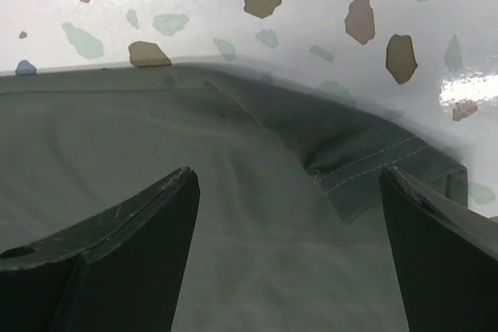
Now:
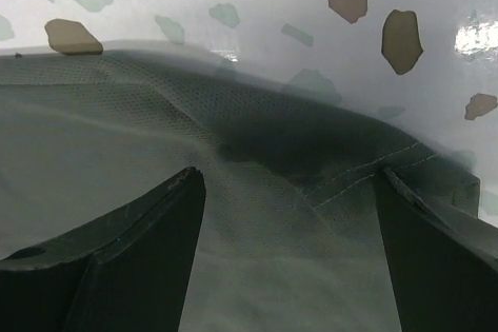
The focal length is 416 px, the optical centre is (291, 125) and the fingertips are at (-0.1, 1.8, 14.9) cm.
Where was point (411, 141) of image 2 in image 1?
[409, 136]
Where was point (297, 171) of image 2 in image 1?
[314, 162]
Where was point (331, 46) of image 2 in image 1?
[347, 62]
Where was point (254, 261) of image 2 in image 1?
[280, 247]
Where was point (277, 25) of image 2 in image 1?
[307, 46]
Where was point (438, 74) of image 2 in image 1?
[430, 84]
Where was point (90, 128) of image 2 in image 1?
[154, 127]
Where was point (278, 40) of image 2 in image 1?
[307, 57]
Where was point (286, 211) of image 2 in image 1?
[308, 199]
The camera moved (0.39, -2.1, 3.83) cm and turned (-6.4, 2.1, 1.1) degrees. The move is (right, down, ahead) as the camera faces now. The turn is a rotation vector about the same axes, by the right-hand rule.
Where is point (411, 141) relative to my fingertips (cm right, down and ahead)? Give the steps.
Same point in image 1: (409, 136)
Lens distortion: small
Corrected for the turn = (409, 136) rotated by (6.4, -2.1, -1.1) degrees = (393, 87)
Shift in y = 87 - 141 = -54 px
Pixels from centre = 87 - 125 = -38 px
Depth = (focal length * move down - pixels from centre * move ahead) / shift = (416 * (-2.1) - (-38) * 3.83) / (-54) = (-873.6 - (-145.54)) / (-54) = -728.06 / (-54) = 13.5 cm
Right of the camera = (x - centre x) * depth / focal length = (411 - 291) * 13.5 / 416 = 3.9 cm
Down from the camera = (y - centre y) * depth / focal length = (141 - 125) * 13.5 / 416 = 0.5 cm
From the fingertips = (right, down, depth) - fingertips = (3.9, 0.5, 13.5) - (-0.1, 1.8, 14.9) = (4.0, -1.3, -1.4) cm
Is that point where the fingertips would close? no
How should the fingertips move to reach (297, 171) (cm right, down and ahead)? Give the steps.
Same point in image 1: (314, 162)
Lens distortion: small
Corrected for the turn = (314, 162) rotated by (6.4, -2.1, -1.1) degrees = (299, 115)
Shift in y = 115 - 171 = -56 px
Pixels from centre = 115 - 125 = -10 px
Depth = (focal length * move down - pixels from centre * move ahead) / shift = (416 * (-2.1) - (-10) * 3.83) / (-56) = (-873.6 - (-38.3)) / (-56) = -835.3 / (-56) = 14.9 cm
Right of the camera = (x - centre x) * depth / focal length = (297 - 291) * 14.9 / 416 = 0.2 cm
Down from the camera = (y - centre y) * depth / focal length = (171 - 125) * 14.9 / 416 = 1.6 cm
From the fingertips = (right, down, depth) - fingertips = (0.2, 1.6, 14.9) - (-0.1, 1.8, 14.9) = (0.3, -0.2, 0.0) cm
Is that point where the fingertips would close? yes
